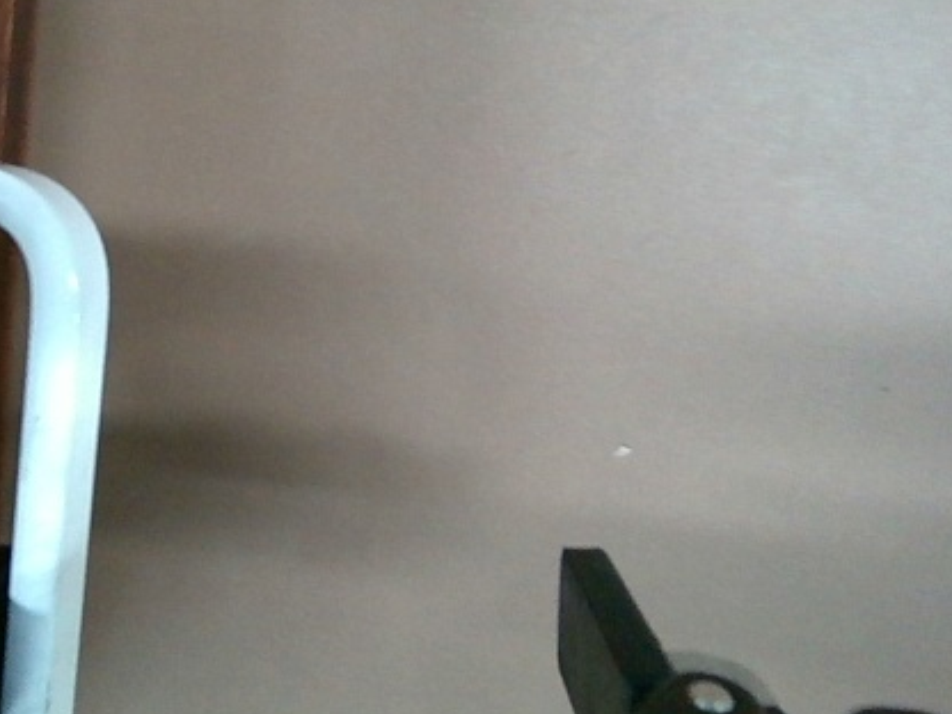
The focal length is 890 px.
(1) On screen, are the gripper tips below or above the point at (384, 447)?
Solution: below
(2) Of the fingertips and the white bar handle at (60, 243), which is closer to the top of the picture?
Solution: the white bar handle at (60, 243)
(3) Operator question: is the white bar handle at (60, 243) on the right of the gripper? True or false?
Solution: false
